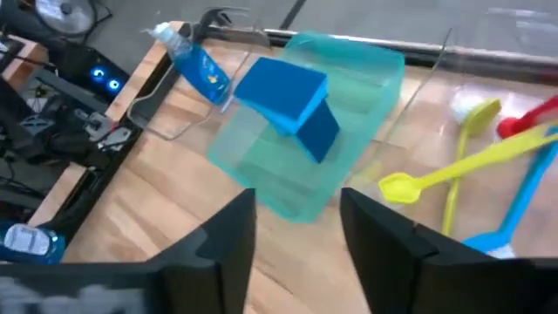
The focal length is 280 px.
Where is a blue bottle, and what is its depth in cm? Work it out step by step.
Location: (196, 65)
Edges: (158, 24), (226, 98)
Span in the image = √((226 - 158)² + (98 - 24)²) = 100 px
True span ≈ 17.1 cm
Depth = focal length × true span / span in the image = 280 × 17.1 / 100 = 47.9 cm
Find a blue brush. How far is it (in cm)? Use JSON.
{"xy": [489, 241], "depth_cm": 27.4}
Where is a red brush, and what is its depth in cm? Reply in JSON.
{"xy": [512, 126], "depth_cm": 31.7}
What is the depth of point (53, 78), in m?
1.360
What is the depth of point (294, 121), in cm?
30.2
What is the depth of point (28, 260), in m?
0.447
